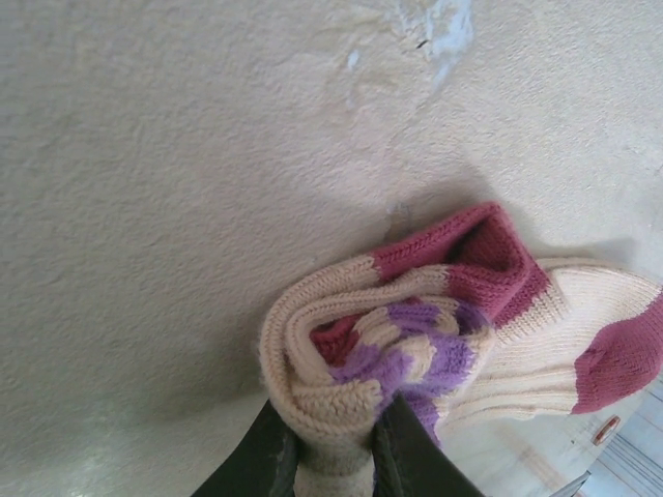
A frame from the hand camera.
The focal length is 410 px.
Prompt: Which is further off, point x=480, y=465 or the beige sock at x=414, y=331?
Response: It's point x=480, y=465.

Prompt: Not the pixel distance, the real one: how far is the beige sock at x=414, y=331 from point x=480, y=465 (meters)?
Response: roughly 0.201 m

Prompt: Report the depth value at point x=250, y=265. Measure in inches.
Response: Close to 3.1 in.

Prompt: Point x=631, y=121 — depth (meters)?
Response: Close to 0.131 m.

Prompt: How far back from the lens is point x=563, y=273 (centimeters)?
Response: Close to 14.0 cm.

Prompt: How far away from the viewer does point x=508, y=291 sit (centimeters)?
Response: Roughly 9.4 cm.

